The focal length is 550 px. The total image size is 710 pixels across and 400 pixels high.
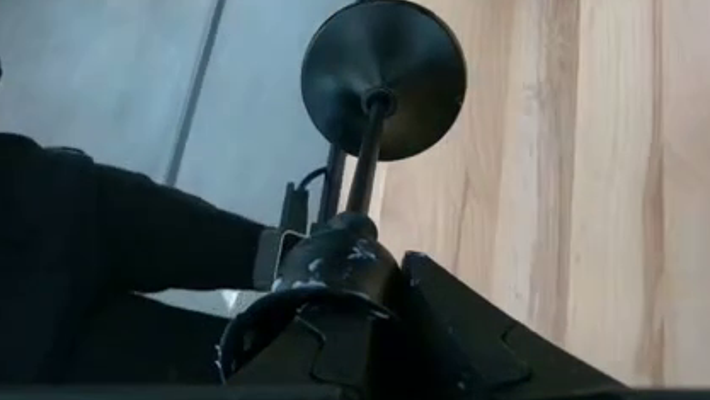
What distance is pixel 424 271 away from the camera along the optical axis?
0.306ft

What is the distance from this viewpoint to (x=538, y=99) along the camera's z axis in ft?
1.200

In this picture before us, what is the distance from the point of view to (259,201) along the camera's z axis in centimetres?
186.3

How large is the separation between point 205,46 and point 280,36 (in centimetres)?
53.8

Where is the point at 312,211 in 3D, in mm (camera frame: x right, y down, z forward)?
(-36, 10, 462)

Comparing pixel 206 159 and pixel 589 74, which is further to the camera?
pixel 206 159

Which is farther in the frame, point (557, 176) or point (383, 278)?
point (557, 176)

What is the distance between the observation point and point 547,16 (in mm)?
381

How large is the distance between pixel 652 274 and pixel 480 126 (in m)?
0.146

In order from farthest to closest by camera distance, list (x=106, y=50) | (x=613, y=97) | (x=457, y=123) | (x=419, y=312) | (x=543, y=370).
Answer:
(x=106, y=50) > (x=457, y=123) > (x=613, y=97) > (x=419, y=312) > (x=543, y=370)

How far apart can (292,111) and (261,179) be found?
0.258m

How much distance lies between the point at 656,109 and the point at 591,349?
5.47 inches

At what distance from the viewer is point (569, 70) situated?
1.174 ft

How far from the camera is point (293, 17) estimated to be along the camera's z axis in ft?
6.773

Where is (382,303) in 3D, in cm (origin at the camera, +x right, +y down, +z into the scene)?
(0.4, 1.5, 8.3)

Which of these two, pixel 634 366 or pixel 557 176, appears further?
pixel 557 176

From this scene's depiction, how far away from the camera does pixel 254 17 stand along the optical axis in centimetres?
224.4

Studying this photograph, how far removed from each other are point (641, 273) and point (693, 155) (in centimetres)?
6.8

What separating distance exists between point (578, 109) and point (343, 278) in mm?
304

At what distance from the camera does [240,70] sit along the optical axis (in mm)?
2186

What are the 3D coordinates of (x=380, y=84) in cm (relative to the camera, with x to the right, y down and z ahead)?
(0.7, -3.1, 14.9)

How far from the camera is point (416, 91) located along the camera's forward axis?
14.9 centimetres

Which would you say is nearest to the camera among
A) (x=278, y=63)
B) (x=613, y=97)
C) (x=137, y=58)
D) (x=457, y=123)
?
(x=613, y=97)
